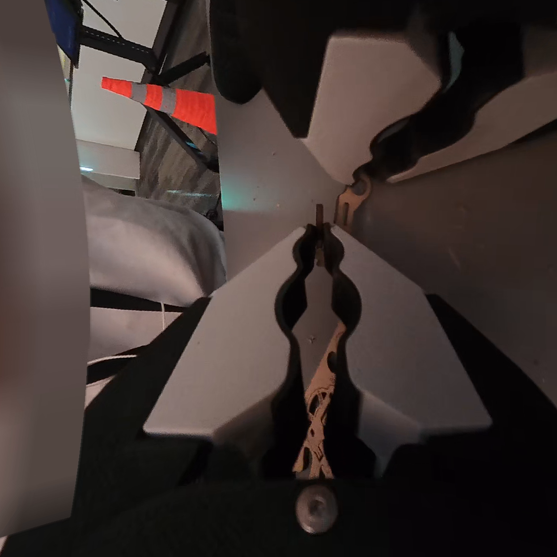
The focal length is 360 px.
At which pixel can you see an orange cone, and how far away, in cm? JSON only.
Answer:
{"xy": [172, 103], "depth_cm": 166.3}

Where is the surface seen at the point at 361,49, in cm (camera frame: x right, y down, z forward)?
(1.4, -3.9, 5.7)

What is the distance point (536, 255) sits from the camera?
9.8 centimetres

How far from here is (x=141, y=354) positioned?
3.32 inches

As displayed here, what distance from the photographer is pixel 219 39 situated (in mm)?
275

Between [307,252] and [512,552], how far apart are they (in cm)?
9.1

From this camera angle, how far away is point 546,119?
81 millimetres

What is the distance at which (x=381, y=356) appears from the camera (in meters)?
0.08

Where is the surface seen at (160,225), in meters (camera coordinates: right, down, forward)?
(-0.104, -0.050, 0.341)

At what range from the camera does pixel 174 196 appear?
3044mm

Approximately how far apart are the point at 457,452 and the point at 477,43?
85 millimetres

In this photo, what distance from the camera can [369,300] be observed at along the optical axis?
9.2 centimetres

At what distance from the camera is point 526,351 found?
10.1cm
